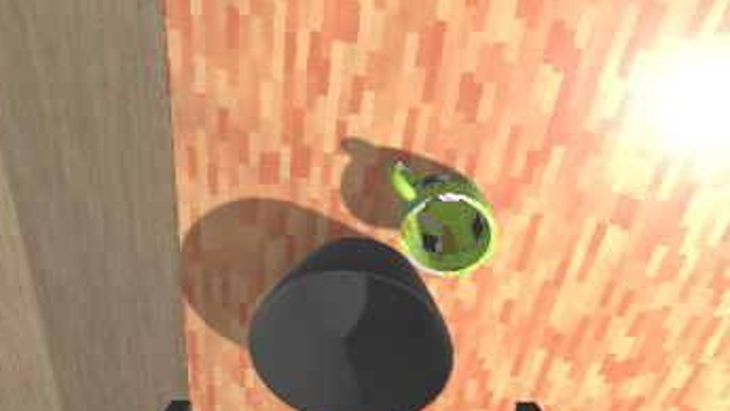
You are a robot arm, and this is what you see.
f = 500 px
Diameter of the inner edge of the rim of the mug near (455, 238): 6 cm
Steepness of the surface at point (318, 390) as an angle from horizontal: 76 degrees
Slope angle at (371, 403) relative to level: 77 degrees
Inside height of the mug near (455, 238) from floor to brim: 6 cm
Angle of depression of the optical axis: 62 degrees
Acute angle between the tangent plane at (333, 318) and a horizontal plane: 0 degrees
